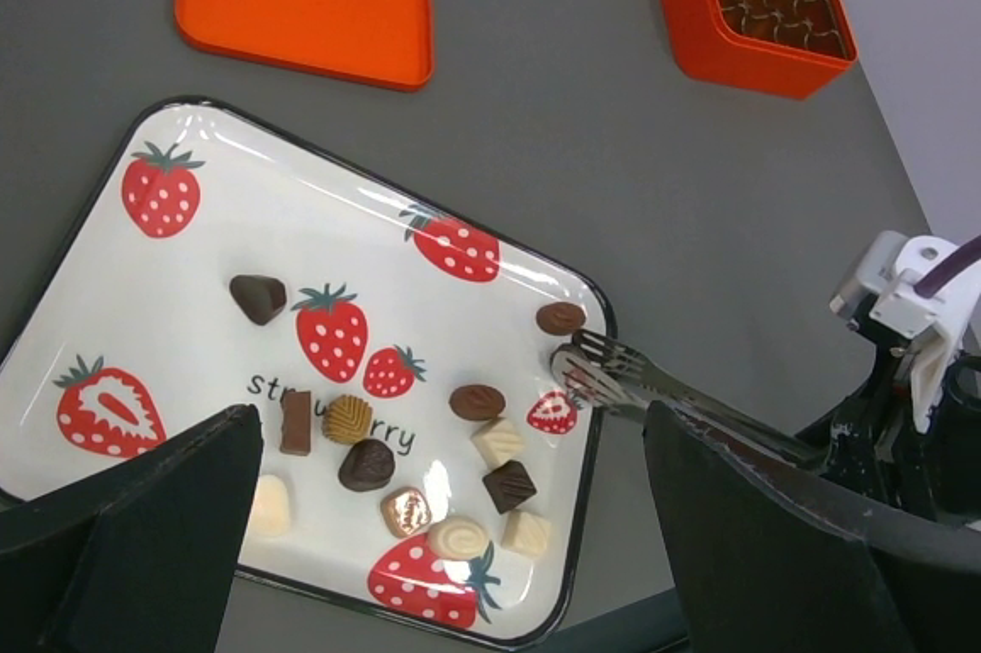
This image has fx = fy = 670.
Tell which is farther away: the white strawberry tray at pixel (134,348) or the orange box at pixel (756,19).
orange box
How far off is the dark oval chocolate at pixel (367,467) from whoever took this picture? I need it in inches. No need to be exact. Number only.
15
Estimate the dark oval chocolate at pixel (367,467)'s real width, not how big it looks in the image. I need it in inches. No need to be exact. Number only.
1
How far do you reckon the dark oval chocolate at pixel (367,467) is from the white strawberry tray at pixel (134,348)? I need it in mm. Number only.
148
